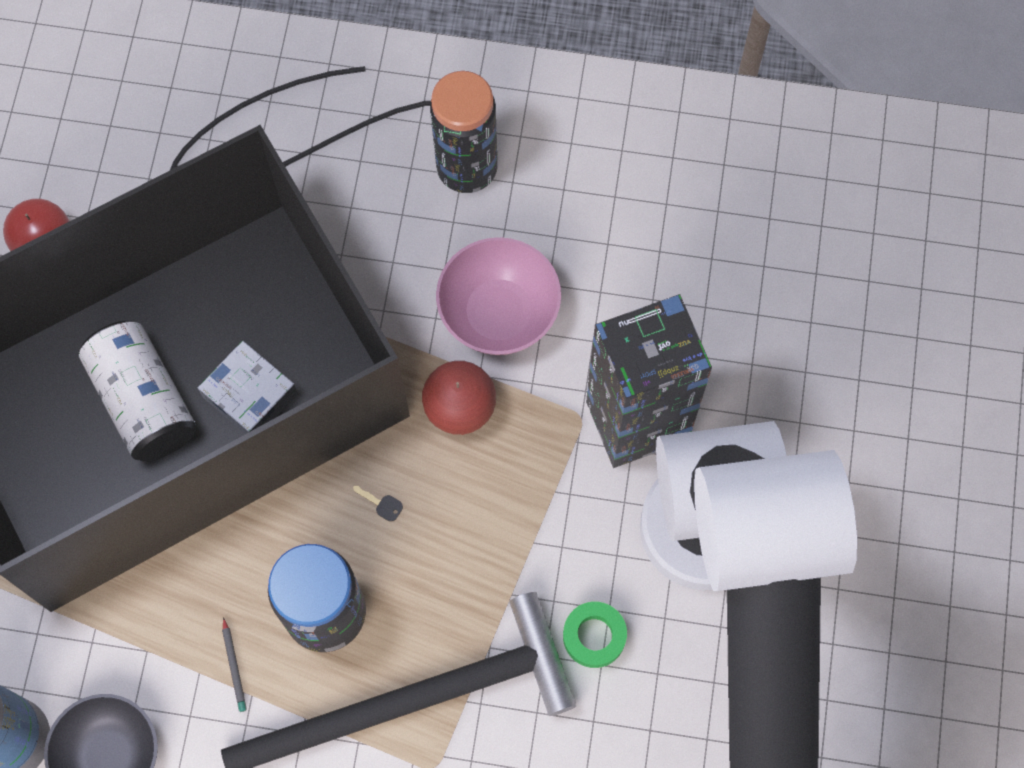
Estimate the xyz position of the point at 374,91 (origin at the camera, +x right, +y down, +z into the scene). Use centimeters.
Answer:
(-14.1, -30.0, 177.9)

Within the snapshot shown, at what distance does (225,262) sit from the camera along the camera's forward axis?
5.623ft

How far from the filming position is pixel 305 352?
1.68 meters

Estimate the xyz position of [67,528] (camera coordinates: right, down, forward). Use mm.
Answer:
(-417, 136, 1630)

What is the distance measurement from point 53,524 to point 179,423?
0.16m

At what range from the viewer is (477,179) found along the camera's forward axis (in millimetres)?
1711

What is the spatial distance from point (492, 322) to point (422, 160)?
190 millimetres

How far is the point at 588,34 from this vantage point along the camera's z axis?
280.2 cm

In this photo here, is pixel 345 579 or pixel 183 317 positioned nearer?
pixel 345 579

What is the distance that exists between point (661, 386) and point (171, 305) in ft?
1.73

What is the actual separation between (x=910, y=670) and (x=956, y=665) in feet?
0.14

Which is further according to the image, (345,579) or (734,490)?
(345,579)

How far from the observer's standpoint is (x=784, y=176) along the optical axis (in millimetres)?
1746

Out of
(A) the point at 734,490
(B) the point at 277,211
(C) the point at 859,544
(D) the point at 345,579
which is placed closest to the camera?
(A) the point at 734,490

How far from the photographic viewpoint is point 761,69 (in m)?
2.78

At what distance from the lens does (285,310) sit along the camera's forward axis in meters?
1.70

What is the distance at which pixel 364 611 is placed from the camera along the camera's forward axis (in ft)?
5.20
